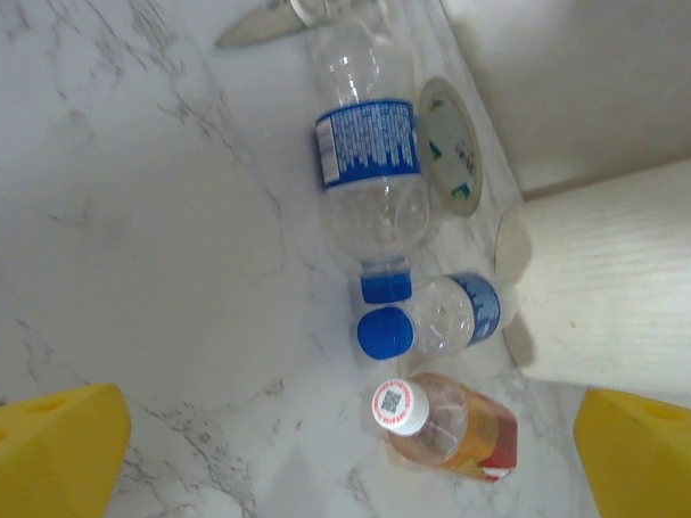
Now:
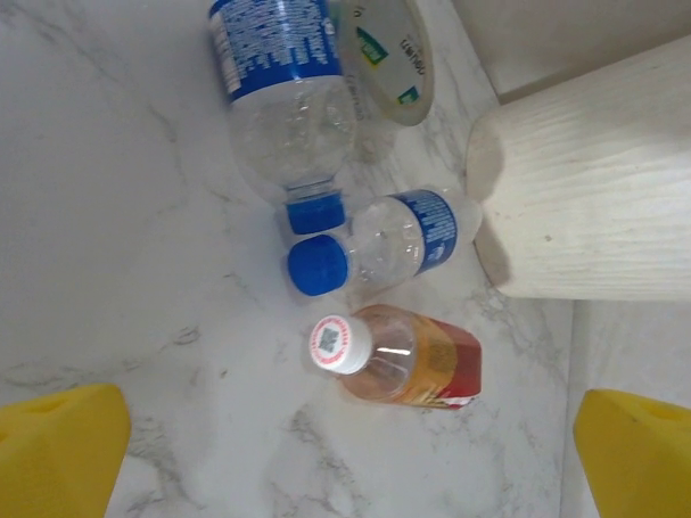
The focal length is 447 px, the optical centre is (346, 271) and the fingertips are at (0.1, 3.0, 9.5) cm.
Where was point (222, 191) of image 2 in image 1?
[310, 261]
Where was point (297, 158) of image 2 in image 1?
[379, 239]
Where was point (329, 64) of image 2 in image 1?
[413, 165]
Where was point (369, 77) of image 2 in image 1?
[436, 176]
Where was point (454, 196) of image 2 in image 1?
[496, 280]
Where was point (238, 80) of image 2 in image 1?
[337, 172]
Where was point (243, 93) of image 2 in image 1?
[339, 182]
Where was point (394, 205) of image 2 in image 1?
[450, 285]
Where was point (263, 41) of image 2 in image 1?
[365, 144]
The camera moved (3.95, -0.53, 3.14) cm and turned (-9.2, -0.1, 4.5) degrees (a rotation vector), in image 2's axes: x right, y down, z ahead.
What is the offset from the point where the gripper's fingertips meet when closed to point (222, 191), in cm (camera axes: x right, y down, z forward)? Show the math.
Same point in image 1: (310, 261)
Lens distortion: small
With the camera's turn undone = (310, 261) rotated by (9.2, 0.1, -4.5) degrees = (307, 191)
Disparity in x = 307 - 222 = 85 px
Pixels from centre = 307 - 346 = -39 px
Depth = (focal length * move right - pixels from centre * move ahead) / disparity = (447 * 3.95 - (-39) * 3.14) / 85 = (1765.65 - (-122.46)) / 85 = 1888.11 / 85 = 22.2 cm
Right of the camera = (x - centre x) * depth / focal length = (222 - 346) * 22.2 / 447 = -6.2 cm
Down from the camera = (y - centre y) * depth / focal length = (191 - 271) * 22.2 / 447 = -4.0 cm
From the fingertips = (right, down, depth) - fingertips = (-6.2, -4.0, 22.2) - (0.1, 3.0, 9.5) = (-6.3, -7.0, 12.7) cm
Would closing now pinch that exact spot? no
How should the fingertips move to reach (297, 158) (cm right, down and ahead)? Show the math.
Same point in image 1: (379, 239)
Lens distortion: small
With the camera's turn undone = (379, 239) rotated by (9.2, 0.1, -4.5) degrees = (375, 163)
Disparity in x = 375 - 297 = 78 px
Pixels from centre = 375 - 346 = 29 px
Depth = (focal length * move right - pixels from centre * move ahead) / disparity = (447 * 3.95 - 29 * 3.14) / 78 = (1765.65 - 91.06) / 78 = 1674.59 / 78 = 21.5 cm
Right of the camera = (x - centre x) * depth / focal length = (297 - 346) * 21.5 / 447 = -2.4 cm
Down from the camera = (y - centre y) * depth / focal length = (158 - 271) * 21.5 / 447 = -5.4 cm
From the fingertips = (right, down, depth) - fingertips = (-2.4, -5.4, 21.5) - (0.1, 3.0, 9.5) = (-2.5, -8.4, 12.0) cm
Would closing now pinch that exact spot? no
